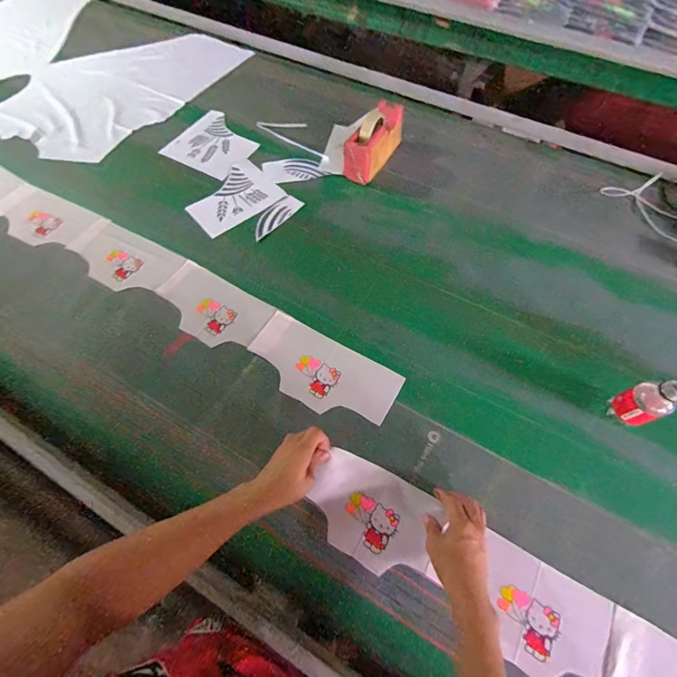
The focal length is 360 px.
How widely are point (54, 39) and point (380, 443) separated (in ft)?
6.09

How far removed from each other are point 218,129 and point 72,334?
66.5cm

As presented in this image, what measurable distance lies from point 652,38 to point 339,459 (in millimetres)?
1596

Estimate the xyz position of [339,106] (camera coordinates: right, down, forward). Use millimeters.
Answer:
(2, -667, 1047)

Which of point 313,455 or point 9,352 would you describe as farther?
point 9,352

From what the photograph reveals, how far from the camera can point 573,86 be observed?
1.40 metres

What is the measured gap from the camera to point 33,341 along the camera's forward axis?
69.3 cm

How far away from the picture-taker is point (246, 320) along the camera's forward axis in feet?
2.41

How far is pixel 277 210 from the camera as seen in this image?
0.88m

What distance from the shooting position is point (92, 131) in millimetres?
1026

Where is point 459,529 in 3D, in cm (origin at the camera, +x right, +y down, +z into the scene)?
(16.4, 25.9, 49.3)

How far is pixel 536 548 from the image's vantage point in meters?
0.54

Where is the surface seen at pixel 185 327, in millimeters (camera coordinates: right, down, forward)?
(-304, -21, 721)

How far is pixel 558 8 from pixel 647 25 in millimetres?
268

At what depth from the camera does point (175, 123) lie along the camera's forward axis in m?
1.09

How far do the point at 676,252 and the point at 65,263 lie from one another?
1348mm

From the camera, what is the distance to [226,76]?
3.730 feet

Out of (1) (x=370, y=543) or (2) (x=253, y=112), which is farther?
(2) (x=253, y=112)

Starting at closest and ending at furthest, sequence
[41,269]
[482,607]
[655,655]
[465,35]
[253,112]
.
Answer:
[482,607]
[655,655]
[41,269]
[253,112]
[465,35]

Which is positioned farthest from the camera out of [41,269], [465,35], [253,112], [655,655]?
[465,35]

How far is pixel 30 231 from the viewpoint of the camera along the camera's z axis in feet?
2.85

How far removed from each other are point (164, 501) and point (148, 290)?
0.43 m

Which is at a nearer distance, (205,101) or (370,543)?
(370,543)
